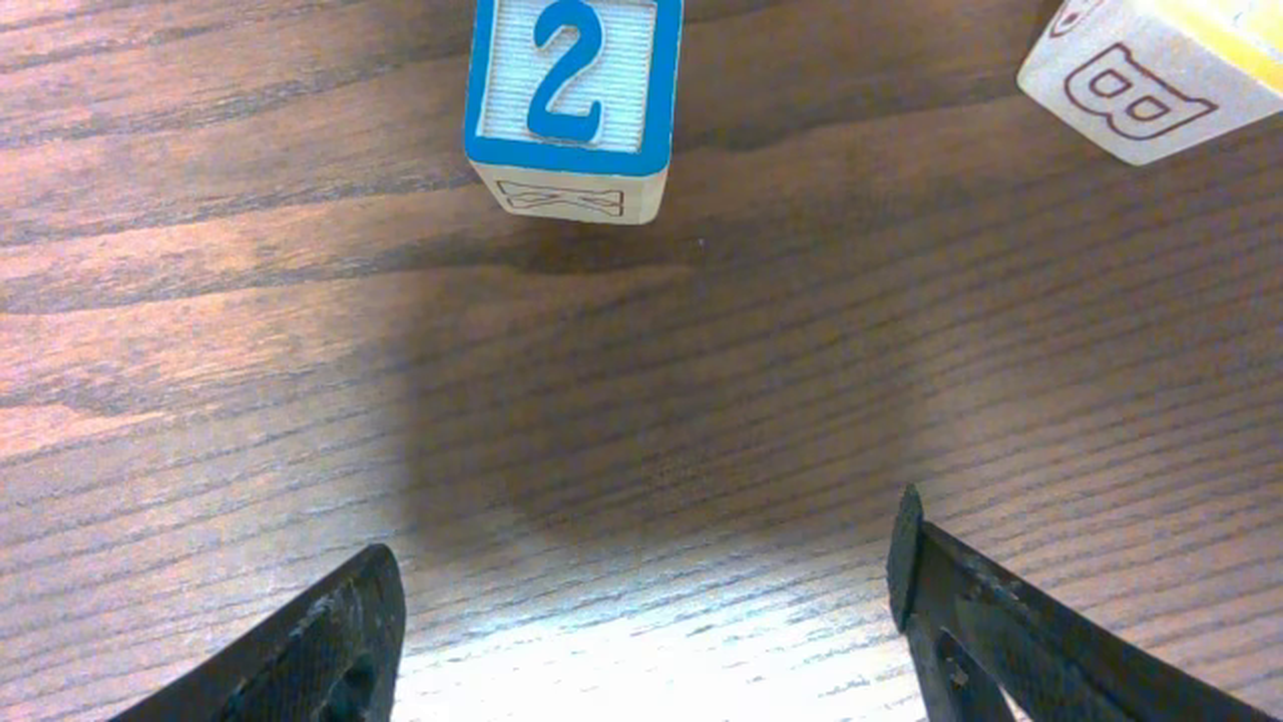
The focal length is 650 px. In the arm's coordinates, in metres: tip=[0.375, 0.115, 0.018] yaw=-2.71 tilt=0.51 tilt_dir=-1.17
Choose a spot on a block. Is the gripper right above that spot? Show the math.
Block: pixel (572, 77)
Where the gripper would land: (632, 557)
Gap right in the picture ~ -0.009 m
Gap up in the picture ~ 0.076 m
Picture right, in the arm's axes = (cos(yaw), sin(yaw)) = (cos(-2.71), sin(-2.71)) = (-0.908, -0.418)
Picture up, in the arm's axes = (-sin(yaw), cos(yaw)) = (0.418, -0.908)
Move = gap right * picture right + gap up * picture up = -0.009 * (-0.908, -0.418) + 0.076 * (0.418, -0.908) = (0.040, -0.065) m
Target = tip + move = (0.375, 0.115) + (0.040, -0.065) = (0.415, 0.050) m
Length of the move = sqrt(0.040**2 + (-0.065)**2) = 0.076 m
Lined up (within 0.02 m)? 0.076 >= 0.02, so no
